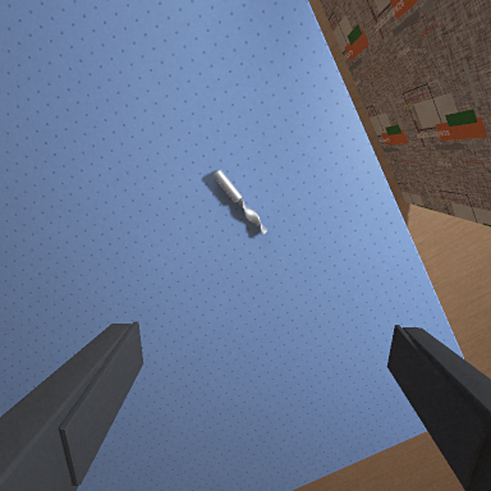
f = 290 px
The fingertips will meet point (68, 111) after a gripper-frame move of 19.3 cm to the left, 10.4 cm up and 23.8 cm forward.
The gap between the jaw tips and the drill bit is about 23.2 cm.
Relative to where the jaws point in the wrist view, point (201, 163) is 5.4 cm up.
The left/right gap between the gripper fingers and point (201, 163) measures 6.0 cm to the left.
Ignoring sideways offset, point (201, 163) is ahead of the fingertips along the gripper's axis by 24.2 cm.
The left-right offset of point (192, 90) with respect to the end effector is 6.6 cm to the left.
